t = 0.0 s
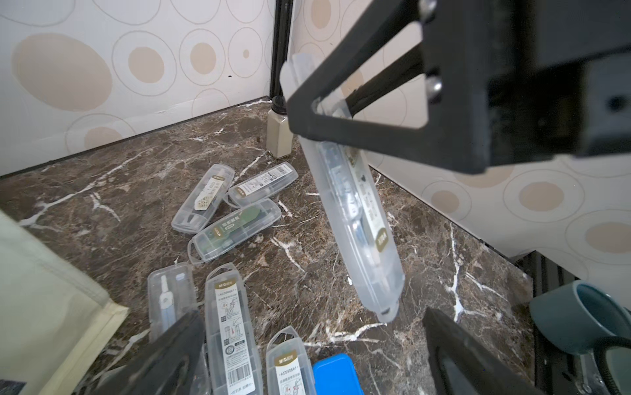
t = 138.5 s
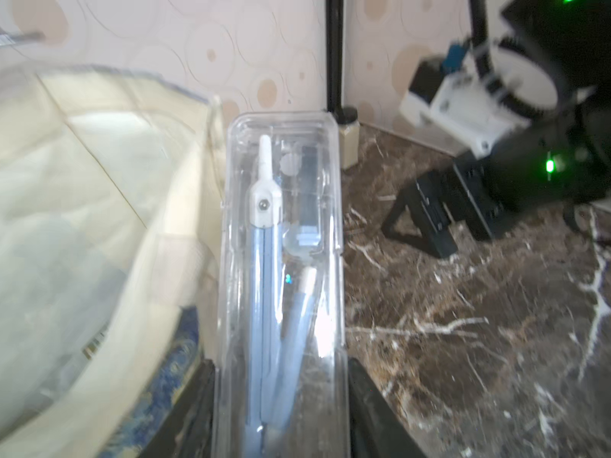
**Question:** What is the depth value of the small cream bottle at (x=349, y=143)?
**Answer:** Approx. 50.8cm

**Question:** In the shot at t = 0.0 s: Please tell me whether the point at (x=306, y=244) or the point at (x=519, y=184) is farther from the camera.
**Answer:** The point at (x=519, y=184)

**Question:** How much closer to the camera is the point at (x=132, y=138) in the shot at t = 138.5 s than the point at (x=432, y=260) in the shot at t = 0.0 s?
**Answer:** 16.8cm

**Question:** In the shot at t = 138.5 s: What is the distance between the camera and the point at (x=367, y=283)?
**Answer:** Approx. 38.5cm

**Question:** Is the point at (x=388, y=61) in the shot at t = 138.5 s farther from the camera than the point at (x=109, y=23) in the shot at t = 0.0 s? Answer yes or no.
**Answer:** Yes

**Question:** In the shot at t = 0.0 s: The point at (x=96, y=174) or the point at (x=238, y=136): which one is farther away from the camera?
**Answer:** The point at (x=238, y=136)

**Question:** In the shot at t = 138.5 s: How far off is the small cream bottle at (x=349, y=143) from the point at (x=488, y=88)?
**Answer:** Approx. 30.5cm

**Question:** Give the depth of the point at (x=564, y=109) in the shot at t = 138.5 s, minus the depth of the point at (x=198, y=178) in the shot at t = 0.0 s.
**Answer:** -21.1cm

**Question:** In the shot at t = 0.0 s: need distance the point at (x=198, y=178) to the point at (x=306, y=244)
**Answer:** Approx. 21.7cm

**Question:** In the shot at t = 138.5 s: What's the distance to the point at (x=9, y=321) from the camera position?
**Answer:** Approx. 19.8cm

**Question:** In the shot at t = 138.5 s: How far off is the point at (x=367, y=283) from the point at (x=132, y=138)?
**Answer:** Approx. 33.2cm

